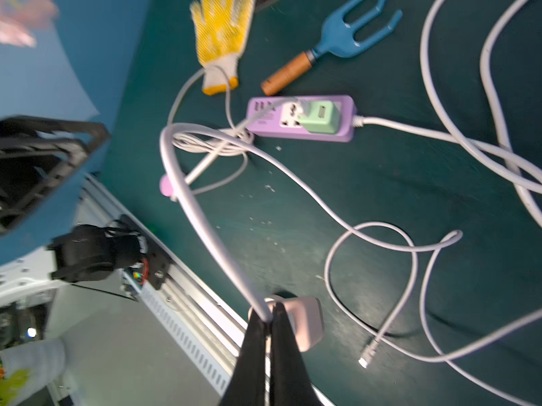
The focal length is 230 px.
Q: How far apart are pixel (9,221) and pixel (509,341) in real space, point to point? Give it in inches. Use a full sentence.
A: From pixel (9,221) to pixel (509,341) it is 17.7 in.
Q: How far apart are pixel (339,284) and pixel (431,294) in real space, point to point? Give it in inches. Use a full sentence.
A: From pixel (339,284) to pixel (431,294) it is 3.9 in.
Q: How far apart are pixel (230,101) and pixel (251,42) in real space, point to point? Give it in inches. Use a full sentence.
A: From pixel (230,101) to pixel (251,42) it is 3.9 in.
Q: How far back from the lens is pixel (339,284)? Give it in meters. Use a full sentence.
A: In camera coordinates, pixel (339,284) has a depth of 0.311 m.
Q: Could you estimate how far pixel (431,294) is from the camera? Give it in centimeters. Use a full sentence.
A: The estimated depth of pixel (431,294) from the camera is 26.7 cm.
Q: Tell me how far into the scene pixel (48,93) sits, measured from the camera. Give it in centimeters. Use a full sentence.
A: The distance from the camera to pixel (48,93) is 48.6 cm.
